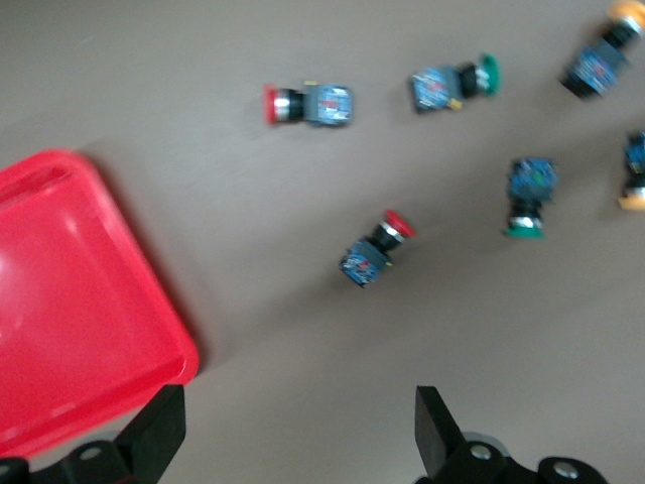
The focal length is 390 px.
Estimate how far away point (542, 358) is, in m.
0.449
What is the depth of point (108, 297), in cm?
41.0
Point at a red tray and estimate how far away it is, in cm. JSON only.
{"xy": [95, 338], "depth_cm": 41.8}
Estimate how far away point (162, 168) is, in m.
0.390
